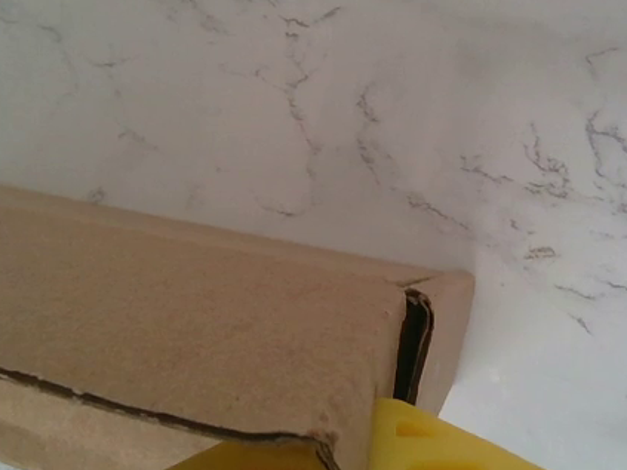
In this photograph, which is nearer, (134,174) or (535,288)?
(535,288)

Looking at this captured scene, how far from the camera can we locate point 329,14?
0.276 m

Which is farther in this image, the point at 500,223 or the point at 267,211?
the point at 267,211

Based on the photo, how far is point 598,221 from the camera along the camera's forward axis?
0.237 meters

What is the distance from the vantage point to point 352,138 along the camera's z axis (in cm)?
27.1

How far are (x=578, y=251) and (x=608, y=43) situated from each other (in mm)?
90

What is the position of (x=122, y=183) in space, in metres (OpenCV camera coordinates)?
(-0.099, -0.027, 0.309)

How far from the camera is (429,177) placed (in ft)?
0.852

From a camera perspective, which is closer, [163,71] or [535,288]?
[535,288]

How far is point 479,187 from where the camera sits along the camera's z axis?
0.253 m

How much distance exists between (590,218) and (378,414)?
0.621ft

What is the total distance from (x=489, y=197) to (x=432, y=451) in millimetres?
193

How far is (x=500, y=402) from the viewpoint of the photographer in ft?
0.814

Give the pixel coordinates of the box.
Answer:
(135, 307)

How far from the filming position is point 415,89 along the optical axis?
0.861ft

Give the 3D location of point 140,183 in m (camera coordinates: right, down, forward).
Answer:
(-0.089, -0.027, 0.306)

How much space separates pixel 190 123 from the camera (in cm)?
29.8

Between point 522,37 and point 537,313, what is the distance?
0.121 metres
